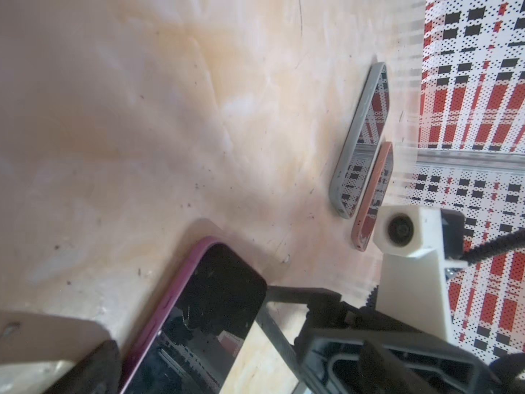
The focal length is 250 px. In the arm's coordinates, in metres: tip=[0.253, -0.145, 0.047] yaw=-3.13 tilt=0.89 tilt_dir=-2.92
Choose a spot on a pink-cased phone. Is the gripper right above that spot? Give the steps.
Pink-cased phone: pixel (153, 325)
Going straight down, the gripper lands at: (187, 321)
Gap right in the image ≈ -0.014 m
Gap up in the image ≈ 0.004 m
Image right, in the arm's axes = (cos(yaw), sin(yaw)) = (cos(-3.13), sin(-3.13)) = (-1.000, -0.012)
Image up, in the arm's axes = (-sin(yaw), cos(yaw)) = (0.012, -1.000)
Move = gap right × image right + gap up × image up = -0.014 × (-1.000, -0.012) + 0.004 × (0.012, -1.000) = (0.014, -0.004) m
Target = tip + move = (0.253, -0.145) + (0.014, -0.004) = (0.267, -0.149) m
Distance to move = √(0.014² + (-0.004)²) = 0.015 m
Lined up (within 0.02 m)? 0.015 < 0.02, so yes
